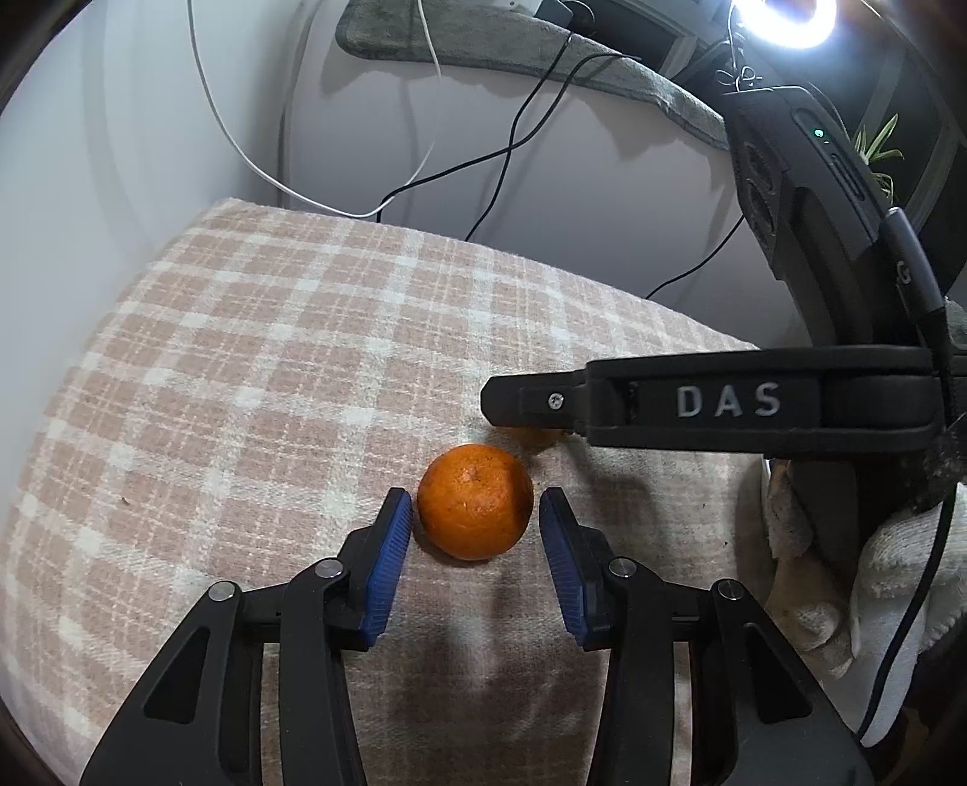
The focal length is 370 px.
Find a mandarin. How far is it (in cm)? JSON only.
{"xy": [476, 500], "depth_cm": 10.8}
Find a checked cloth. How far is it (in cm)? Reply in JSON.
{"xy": [272, 363], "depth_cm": 14.5}
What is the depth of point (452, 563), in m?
0.122
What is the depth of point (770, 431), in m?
0.051
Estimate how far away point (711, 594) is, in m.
0.065
